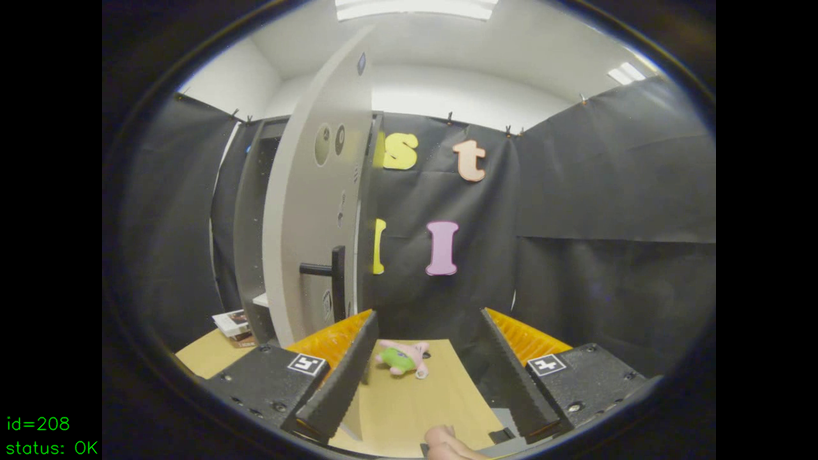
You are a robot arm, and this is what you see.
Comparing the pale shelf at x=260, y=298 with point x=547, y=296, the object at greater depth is point x=547, y=296.
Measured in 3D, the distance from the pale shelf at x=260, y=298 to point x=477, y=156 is 116.2 cm.
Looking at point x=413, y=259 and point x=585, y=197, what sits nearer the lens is point x=585, y=197.
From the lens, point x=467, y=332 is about 99.0 cm away.
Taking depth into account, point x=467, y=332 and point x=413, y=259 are 58.2 cm apart.
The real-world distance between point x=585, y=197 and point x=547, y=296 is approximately 52.6 cm.
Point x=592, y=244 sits 53.3 cm from the camera.
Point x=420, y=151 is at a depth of 98.0 cm.
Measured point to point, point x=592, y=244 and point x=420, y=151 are 92.7 cm apart.
